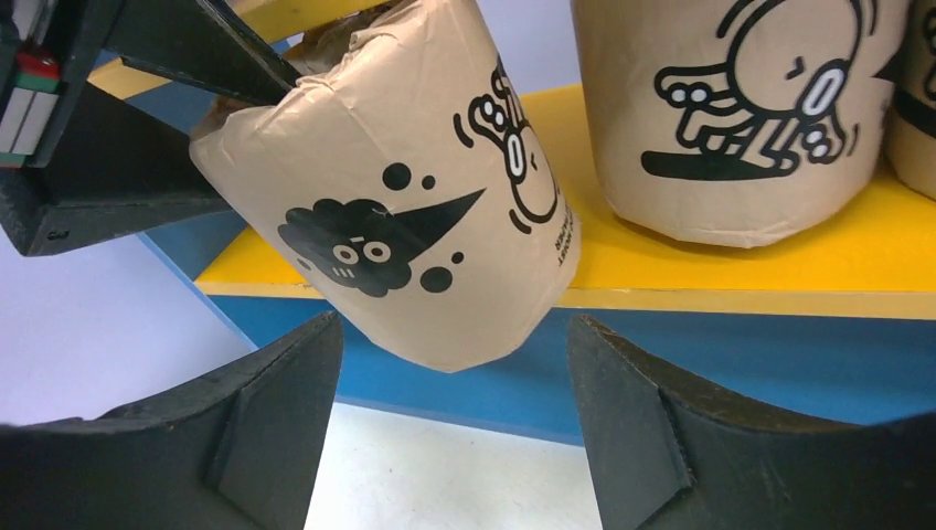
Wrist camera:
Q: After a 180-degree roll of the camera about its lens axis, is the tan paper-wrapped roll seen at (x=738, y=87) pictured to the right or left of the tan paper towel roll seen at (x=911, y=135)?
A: right
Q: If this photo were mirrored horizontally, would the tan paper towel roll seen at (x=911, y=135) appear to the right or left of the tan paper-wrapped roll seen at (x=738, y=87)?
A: left
